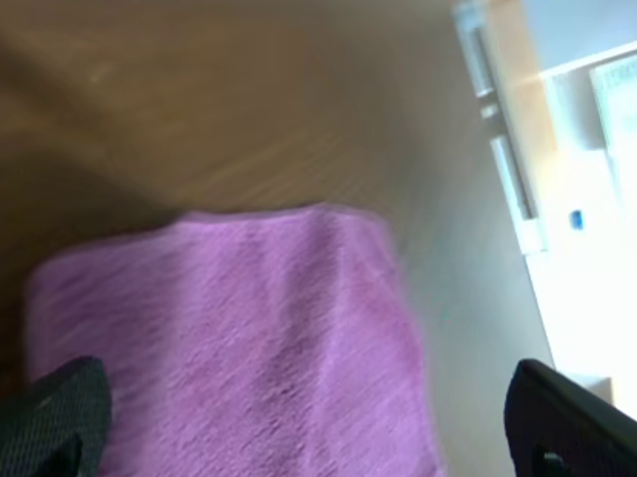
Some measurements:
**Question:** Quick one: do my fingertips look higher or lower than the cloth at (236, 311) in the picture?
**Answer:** The fingertips are lower in the picture.

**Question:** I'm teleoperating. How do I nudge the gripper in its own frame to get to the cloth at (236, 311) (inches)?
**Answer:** The gripper should go 1.0 inches to the left, 2.1 inches down and 3.6 inches forward.

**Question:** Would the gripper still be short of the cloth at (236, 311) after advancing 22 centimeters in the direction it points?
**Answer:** nope

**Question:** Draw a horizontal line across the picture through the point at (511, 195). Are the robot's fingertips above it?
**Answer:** Nope.

